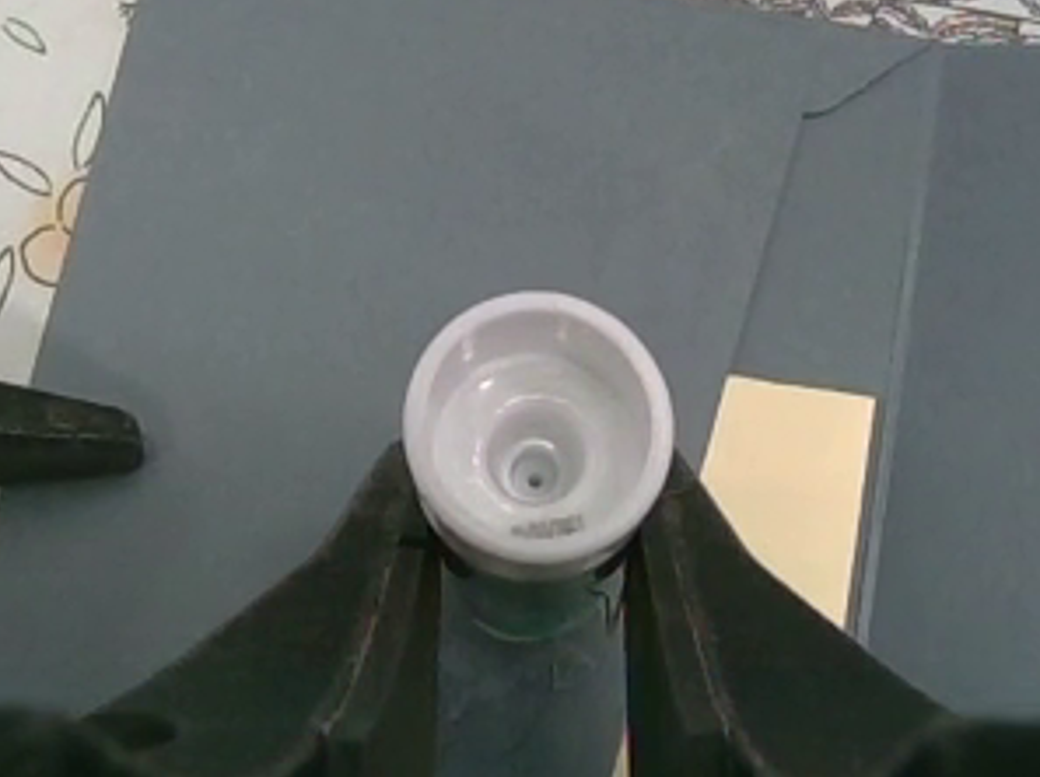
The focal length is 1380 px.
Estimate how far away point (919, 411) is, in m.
0.176
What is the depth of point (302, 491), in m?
0.174
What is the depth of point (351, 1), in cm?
19.1
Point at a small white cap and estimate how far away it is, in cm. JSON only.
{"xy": [541, 425], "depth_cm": 10.2}
